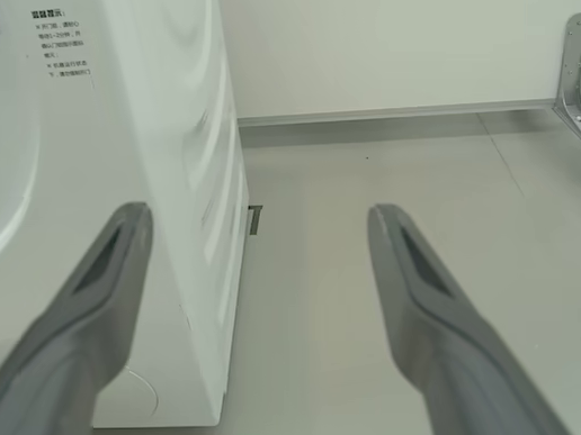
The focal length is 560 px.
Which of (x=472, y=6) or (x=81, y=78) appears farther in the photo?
(x=472, y=6)

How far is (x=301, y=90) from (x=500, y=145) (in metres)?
0.40

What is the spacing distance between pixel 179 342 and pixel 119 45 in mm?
286

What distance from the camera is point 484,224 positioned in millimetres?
927

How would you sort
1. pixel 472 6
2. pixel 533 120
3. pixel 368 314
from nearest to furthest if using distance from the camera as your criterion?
pixel 368 314 → pixel 472 6 → pixel 533 120

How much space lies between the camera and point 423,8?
967 mm

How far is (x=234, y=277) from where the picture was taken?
774mm

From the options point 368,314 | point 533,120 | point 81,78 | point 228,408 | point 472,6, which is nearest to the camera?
point 81,78

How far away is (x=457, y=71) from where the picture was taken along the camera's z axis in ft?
3.42

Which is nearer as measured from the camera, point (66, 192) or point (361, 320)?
point (66, 192)

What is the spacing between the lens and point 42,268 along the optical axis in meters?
0.47

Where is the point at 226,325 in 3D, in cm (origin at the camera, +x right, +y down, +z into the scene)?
(-8.0, 13.2, 68.8)

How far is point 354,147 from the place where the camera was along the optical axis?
3.794 feet

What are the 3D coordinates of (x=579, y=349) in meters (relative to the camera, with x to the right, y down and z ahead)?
(0.346, 0.159, 0.710)

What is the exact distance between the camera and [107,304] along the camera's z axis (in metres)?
0.09

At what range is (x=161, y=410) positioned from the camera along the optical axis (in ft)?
1.96

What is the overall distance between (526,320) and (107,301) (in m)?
0.75

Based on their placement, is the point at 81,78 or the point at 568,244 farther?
the point at 568,244

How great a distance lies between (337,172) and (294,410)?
53.1cm

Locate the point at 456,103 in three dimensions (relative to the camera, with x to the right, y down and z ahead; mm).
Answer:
(308, -216, 1085)

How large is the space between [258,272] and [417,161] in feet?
1.38

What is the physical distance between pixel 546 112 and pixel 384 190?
45.8 centimetres

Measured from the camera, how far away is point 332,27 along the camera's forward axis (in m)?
0.98
